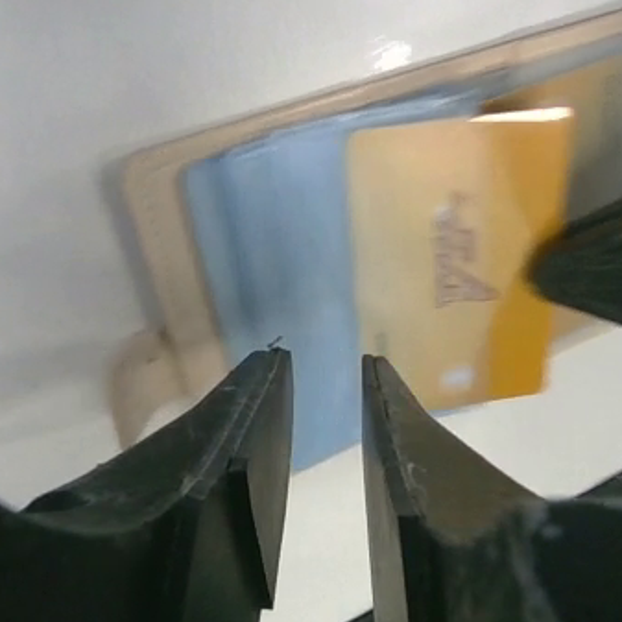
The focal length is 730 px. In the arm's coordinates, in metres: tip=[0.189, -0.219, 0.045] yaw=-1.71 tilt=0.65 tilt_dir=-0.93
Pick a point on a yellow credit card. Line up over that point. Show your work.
Yellow credit card: at (454, 198)
Where the gripper would land: (265, 298)
Offset right in the image ≈ 0.048 m
Offset up in the image ≈ 0.021 m
Image right, in the arm's axes = (cos(yaw), sin(yaw)) = (cos(-1.71), sin(-1.71)) = (-0.139, -0.990)
Image up, in the arm's axes = (-sin(yaw), cos(yaw)) = (0.990, -0.139)
Move = offset right · image right + offset up · image up = 0.048 · (-0.139, -0.990) + 0.021 · (0.990, -0.139) = (0.014, -0.050) m
Target = tip + move = (0.189, -0.219) + (0.014, -0.050) = (0.203, -0.269) m
Distance to move = √(0.014² + (-0.050)²) = 0.052 m
Lined up to begin with (within 0.02 m)? 0.052 ≥ 0.02, so no
